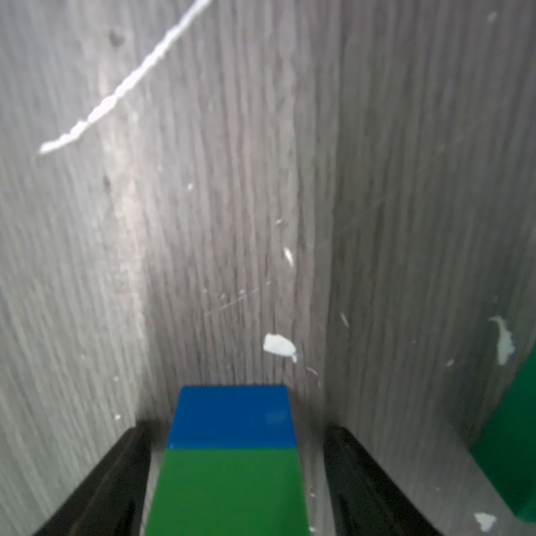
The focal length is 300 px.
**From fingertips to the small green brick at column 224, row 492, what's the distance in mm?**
36 mm

